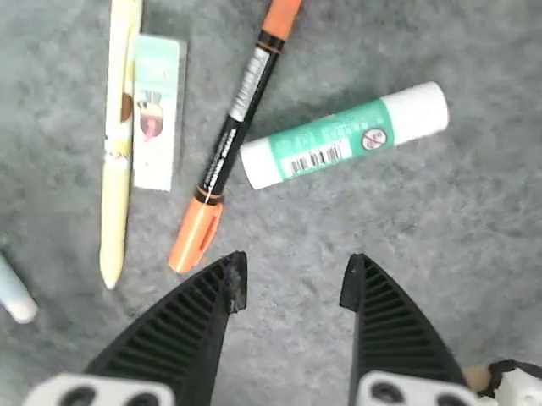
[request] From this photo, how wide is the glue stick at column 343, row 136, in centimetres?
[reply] 1.8 centimetres.
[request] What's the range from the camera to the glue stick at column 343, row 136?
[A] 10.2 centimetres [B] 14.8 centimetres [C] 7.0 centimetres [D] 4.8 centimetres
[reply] B
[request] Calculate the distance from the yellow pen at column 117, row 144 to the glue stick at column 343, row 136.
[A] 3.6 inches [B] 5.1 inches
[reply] A
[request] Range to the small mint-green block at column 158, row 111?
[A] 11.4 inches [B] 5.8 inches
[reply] B
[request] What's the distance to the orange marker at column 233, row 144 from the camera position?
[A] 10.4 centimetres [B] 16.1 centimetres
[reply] B
